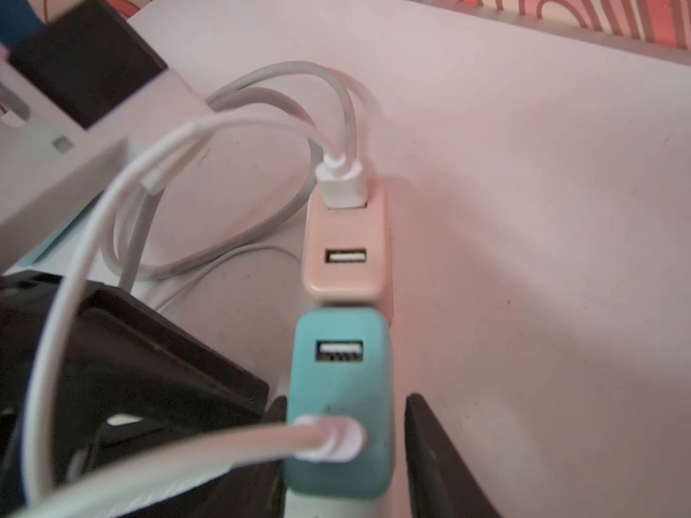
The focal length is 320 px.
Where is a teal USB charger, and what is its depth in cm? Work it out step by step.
Position in the image: (342, 353)
Edge pixels: (287, 402), (392, 402)
Apparent size = 392 - 287 = 105 px
Actual size: about 2.6 cm
Distance = focal length * actual size / apparent size = 320 * 2.6 / 105 = 7.9 cm
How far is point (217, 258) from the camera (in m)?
0.202
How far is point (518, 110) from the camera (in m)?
0.198
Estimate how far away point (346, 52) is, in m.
0.272
